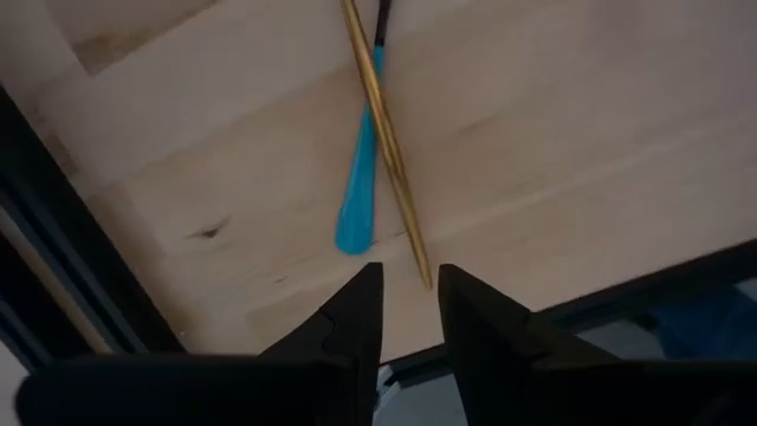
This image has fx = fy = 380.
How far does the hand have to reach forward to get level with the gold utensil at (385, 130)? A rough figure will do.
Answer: 9 cm
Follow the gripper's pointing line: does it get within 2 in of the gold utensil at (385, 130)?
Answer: yes
